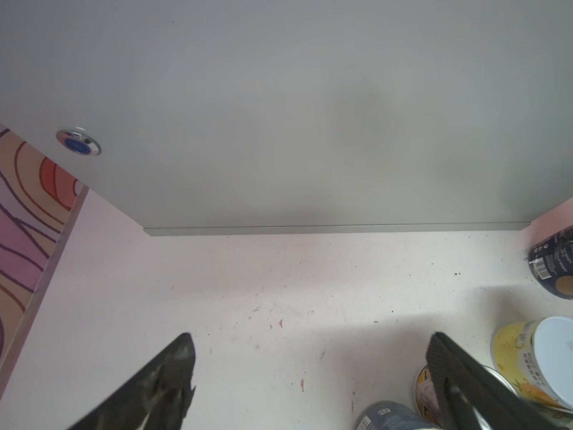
How far is the spot at (210,253) from me, looking through this camera in millimetres? No need to be exact. Format: JSON
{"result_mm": 347}
What distance separates the spot at (179,224) from the spot at (210,253) in millimetres? No need to be exact. Format: JSON
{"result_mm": 53}
How far is it from the spot at (354,161) over to the spot at (504,129) in millimetres? No need to be exact. Format: JSON
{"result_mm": 117}
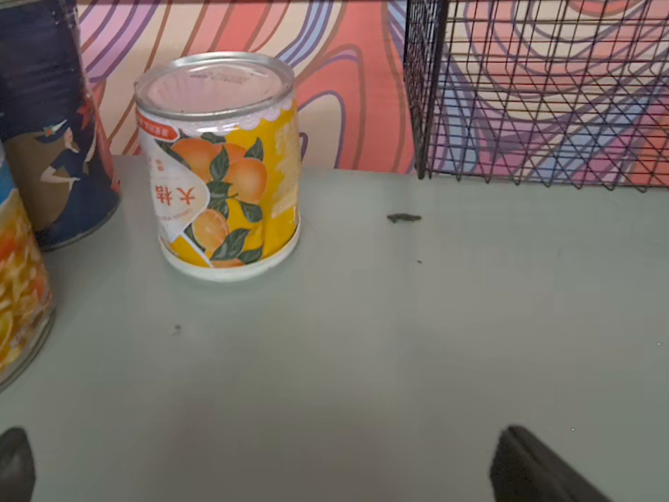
How far is the spot at (190,67) from me, looking through this camera in millimetres? No need to be exact. Format: JSON
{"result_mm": 191}
What distance separates the spot at (205,164) from the spot at (386,493) in millimetres? No need to be exact. Format: JSON
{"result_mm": 114}
How far is it from the spot at (190,67) over to the spot at (558,147) in millimetres? No need to be exact. Format: JSON
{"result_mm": 341}
